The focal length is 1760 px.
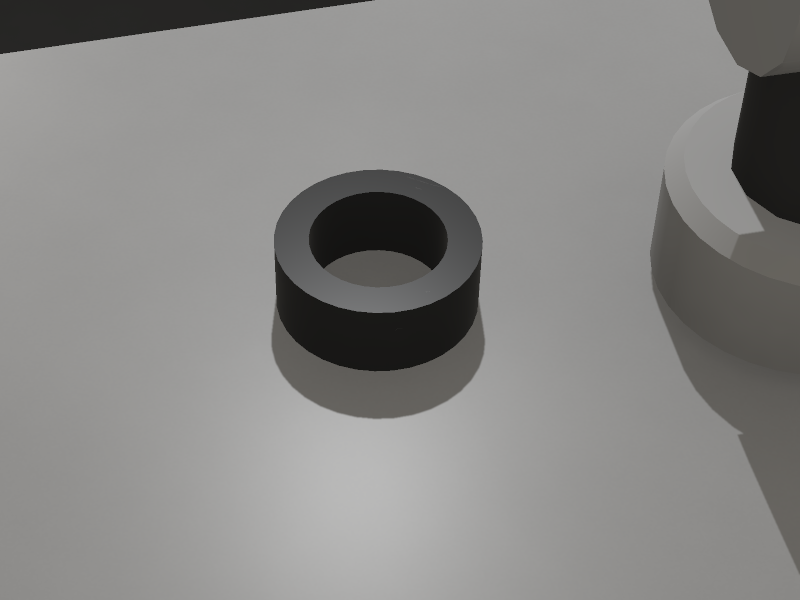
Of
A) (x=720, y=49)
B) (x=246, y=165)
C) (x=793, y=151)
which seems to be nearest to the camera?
(x=793, y=151)

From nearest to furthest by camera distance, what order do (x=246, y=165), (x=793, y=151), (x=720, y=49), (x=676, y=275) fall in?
(x=793, y=151) → (x=676, y=275) → (x=246, y=165) → (x=720, y=49)

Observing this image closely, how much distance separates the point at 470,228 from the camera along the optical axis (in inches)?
15.99

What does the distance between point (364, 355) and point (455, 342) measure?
0.023 m

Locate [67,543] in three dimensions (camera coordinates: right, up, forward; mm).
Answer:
(-69, -51, 364)

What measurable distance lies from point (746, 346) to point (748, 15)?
81 mm

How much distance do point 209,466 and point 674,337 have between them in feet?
0.370

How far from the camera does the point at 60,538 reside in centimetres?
36.5

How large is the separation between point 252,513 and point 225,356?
1.81 inches

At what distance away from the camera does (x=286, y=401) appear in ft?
1.289

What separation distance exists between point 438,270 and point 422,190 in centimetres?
2.7

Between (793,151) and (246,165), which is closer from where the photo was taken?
(793,151)

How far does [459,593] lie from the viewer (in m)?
0.357

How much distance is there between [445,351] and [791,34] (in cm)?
11.3

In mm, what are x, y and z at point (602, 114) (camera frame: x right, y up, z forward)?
(54, 49, 467)

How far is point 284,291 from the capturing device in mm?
400

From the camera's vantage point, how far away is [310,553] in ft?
1.193

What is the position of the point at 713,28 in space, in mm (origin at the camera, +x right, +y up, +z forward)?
(88, 76, 494)

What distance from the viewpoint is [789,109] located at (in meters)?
0.369

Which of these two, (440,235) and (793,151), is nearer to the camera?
(793,151)

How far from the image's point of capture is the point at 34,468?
378mm

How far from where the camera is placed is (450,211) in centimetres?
41.0
